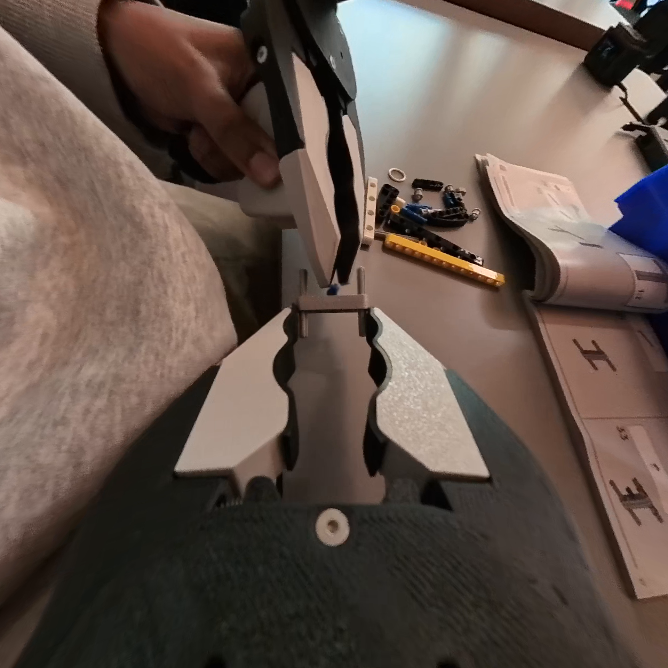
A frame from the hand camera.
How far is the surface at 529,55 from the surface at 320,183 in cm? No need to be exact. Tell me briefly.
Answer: 62 cm
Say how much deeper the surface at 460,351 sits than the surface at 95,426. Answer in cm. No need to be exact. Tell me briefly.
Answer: by 11 cm
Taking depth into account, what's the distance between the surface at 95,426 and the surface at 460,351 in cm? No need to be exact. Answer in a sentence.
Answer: They're about 20 cm apart.
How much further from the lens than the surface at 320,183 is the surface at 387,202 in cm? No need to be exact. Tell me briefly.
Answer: Close to 10 cm.
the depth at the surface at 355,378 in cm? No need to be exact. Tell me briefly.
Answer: Maybe 17 cm.
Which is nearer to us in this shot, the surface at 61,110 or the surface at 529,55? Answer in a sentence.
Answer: The surface at 61,110 is closer to the camera.
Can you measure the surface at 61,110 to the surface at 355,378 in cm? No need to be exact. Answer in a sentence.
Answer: I'd say 18 cm.
